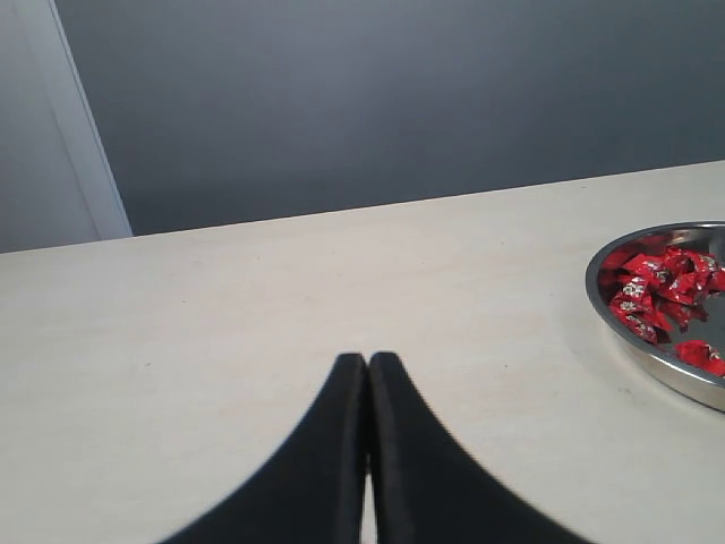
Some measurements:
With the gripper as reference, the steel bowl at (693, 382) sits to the right.
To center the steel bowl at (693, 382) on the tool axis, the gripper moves 20.9 cm right and 13.3 cm down.
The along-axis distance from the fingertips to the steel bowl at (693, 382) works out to 20.2 cm.
